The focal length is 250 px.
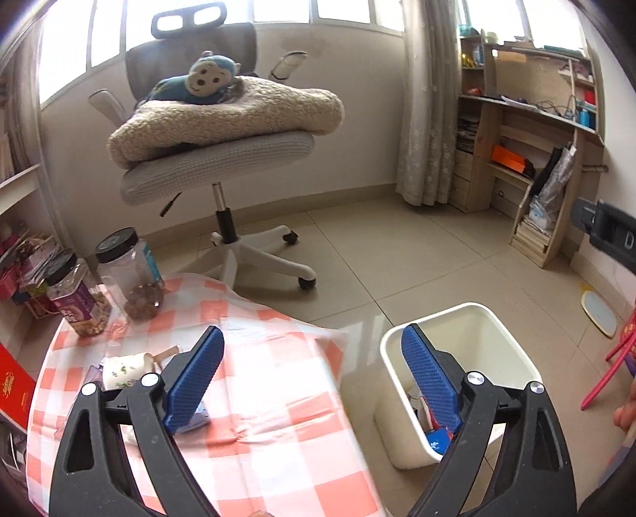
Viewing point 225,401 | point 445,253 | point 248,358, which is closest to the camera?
point 225,401

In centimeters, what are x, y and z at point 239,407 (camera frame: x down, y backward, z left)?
(17.9, -25.8, 9.1)

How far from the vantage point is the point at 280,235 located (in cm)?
99.7

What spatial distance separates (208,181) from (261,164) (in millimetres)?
115

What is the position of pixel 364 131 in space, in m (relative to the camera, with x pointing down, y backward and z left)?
(-0.728, -1.195, -0.285)

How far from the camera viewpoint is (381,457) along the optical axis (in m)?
0.376

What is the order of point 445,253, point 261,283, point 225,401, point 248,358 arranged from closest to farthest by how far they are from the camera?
point 225,401 → point 248,358 → point 261,283 → point 445,253

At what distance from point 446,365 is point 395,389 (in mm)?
237

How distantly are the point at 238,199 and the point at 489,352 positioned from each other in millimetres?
1223

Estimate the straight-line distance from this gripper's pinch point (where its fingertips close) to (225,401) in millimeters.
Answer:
223

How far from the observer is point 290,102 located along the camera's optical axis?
0.438 m

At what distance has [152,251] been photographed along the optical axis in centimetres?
112.5

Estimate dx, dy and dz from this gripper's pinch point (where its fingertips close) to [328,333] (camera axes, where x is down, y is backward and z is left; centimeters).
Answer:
(8.4, -27.7, -2.7)

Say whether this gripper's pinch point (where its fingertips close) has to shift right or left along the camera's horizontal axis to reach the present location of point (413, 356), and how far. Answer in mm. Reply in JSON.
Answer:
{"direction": "right", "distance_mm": 45}

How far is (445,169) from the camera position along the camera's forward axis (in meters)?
1.138

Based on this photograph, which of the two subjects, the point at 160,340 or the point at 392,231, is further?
the point at 392,231

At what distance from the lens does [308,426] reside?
237mm

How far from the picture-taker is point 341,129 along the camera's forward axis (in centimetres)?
115.8

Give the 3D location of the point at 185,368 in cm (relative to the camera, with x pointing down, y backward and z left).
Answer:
(3.9, -7.6, 4.8)

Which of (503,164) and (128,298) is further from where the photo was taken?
(503,164)

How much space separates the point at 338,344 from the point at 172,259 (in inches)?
38.47

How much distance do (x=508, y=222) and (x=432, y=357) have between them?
5.291 ft

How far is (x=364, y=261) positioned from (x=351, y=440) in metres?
0.753

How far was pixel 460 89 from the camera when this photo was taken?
1108 mm

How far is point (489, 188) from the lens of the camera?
1205mm

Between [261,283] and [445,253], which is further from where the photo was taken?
[445,253]

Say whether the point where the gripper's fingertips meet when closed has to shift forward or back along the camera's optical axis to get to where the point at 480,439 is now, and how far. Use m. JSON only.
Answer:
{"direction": "back", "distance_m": 0.090}
